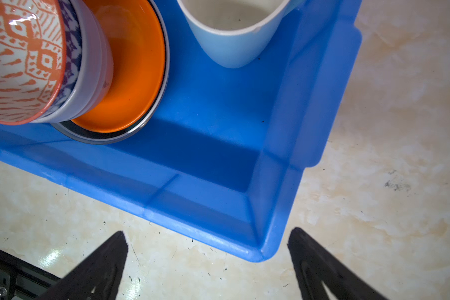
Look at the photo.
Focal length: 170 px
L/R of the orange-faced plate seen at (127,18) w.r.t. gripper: left
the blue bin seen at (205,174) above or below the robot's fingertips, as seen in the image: above
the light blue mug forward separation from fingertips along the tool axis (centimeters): 6.6
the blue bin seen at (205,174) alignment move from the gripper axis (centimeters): left: 0.1 / down: 5.1
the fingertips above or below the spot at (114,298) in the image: above
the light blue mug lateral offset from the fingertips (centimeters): right: 2.7
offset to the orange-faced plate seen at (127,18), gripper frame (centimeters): left: 8.7 / up: 11.9 / forward: 16.5
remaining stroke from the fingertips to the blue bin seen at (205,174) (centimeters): 12.5
